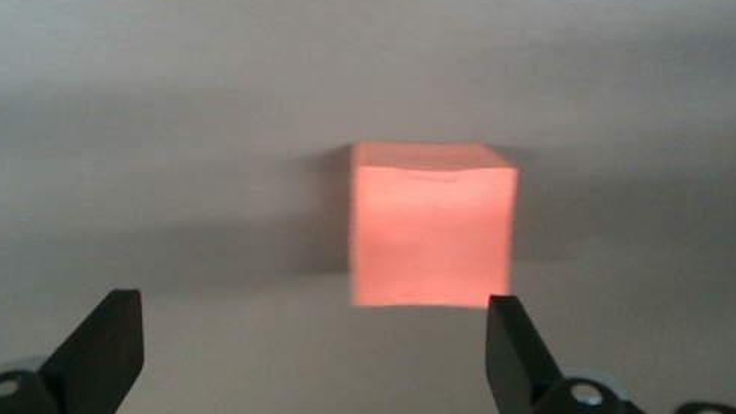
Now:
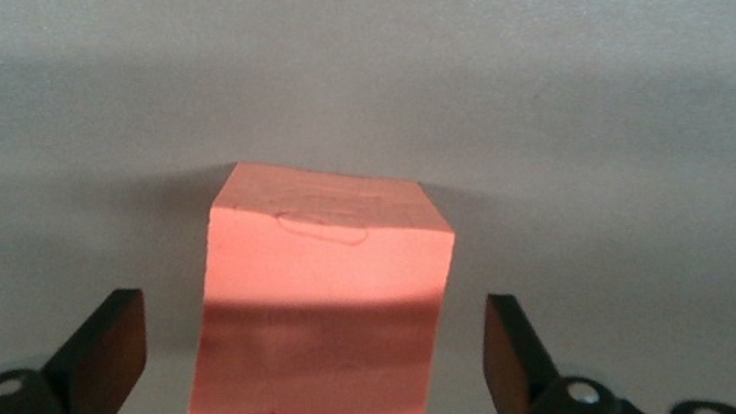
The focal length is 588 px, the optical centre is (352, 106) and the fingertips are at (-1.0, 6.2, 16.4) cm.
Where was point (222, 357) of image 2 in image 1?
[374, 263]
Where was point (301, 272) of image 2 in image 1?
[419, 202]
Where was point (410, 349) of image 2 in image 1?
[492, 257]
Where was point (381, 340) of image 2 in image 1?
[474, 250]
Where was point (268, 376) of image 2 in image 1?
[403, 273]
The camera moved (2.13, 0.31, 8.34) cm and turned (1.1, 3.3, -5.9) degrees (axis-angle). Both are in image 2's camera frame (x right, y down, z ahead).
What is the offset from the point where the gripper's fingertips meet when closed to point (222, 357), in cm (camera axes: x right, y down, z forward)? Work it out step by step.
Match in image 1: (374, 263)
Lens distortion: small
With the camera's turn undone = (374, 263) rotated by (-1.1, -3.3, 5.9) degrees = (323, 275)
Parallax in x = 323 - 222 = 101 px
Pixels from centre = 323 - 352 = -29 px
Depth = (focal length · move right - pixels from centre · move ahead) / parallax = (588 · 2.13 - (-29) · 8.34) / 101 = (1252.44 - (-241.86)) / 101 = 1494.3 / 101 = 14.8 cm
Right of the camera = (x - centre x) · depth / focal length = (222 - 352) · 14.8 / 588 = -3.3 cm
Down from the camera = (y - centre y) · depth / focal length = (357 - 106) · 14.8 / 588 = 6.3 cm
From the fingertips = (right, down, depth) - fingertips = (-3.3, 6.3, 14.8) - (-1.0, 6.2, 16.4) = (-2.3, 0.1, -1.6) cm
Between the fingers? maybe
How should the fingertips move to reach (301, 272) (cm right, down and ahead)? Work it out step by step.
Match in image 1: (419, 202)
Lens distortion: small
With the camera's turn undone = (419, 202) rotated by (-1.1, -3.3, 5.9) degrees = (374, 218)
Parallax in x = 374 - 301 = 73 px
Pixels from centre = 374 - 352 = 22 px
Depth = (focal length · move right - pixels from centre · move ahead) / parallax = (588 · 2.13 - 22 · 8.34) / 73 = (1252.44 - 183.48) / 73 = 1068.96 / 73 = 14.6 cm
Right of the camera = (x - centre x) · depth / focal length = (301 - 352) · 14.6 / 588 = -1.3 cm
Down from the camera = (y - centre y) · depth / focal length = (272 - 106) · 14.6 / 588 = 4.1 cm
From the fingertips = (right, down, depth) - fingertips = (-1.3, 4.1, 14.6) - (-1.0, 6.2, 16.4) = (-0.3, -2.1, -1.8) cm
Between the fingers? no
